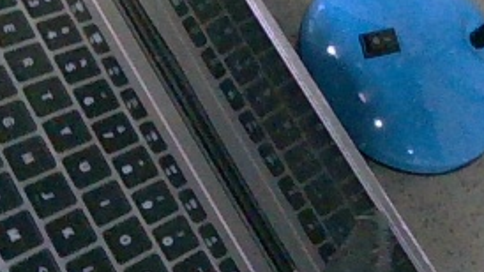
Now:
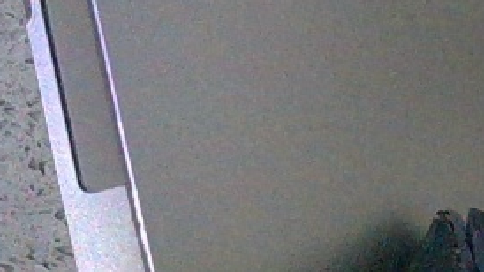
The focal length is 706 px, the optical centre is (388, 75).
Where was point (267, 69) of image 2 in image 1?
out of view
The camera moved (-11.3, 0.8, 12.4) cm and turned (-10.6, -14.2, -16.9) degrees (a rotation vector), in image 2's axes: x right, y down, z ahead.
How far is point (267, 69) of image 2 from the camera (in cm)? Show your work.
Same point in image 1: out of view, so can't triangulate
Estimated depth ≈ 9.5 cm
